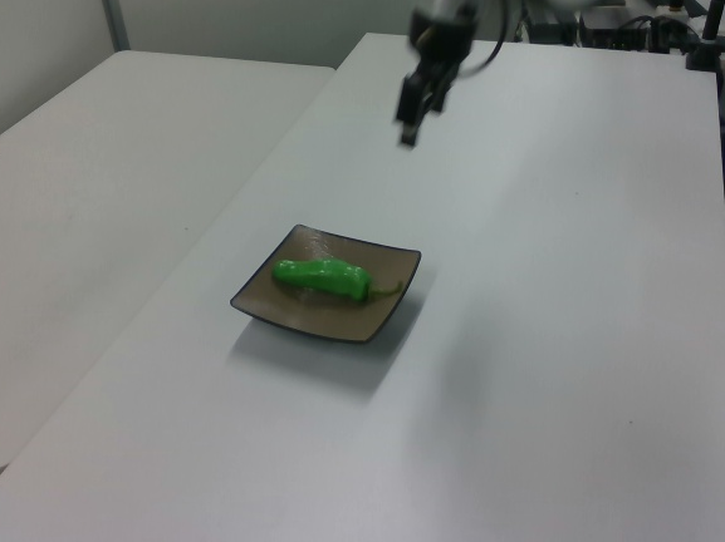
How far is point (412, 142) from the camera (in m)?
0.931
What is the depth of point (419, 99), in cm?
86.6
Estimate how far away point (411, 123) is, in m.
0.885
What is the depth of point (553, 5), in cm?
72.3
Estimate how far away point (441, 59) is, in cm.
86.4
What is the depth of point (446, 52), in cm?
85.6
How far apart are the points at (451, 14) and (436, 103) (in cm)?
18.7
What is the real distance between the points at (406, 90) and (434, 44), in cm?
5.9
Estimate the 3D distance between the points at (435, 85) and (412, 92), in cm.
4.5
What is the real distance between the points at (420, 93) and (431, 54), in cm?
4.6
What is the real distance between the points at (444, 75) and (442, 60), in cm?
3.2
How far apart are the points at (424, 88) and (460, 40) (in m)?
0.065
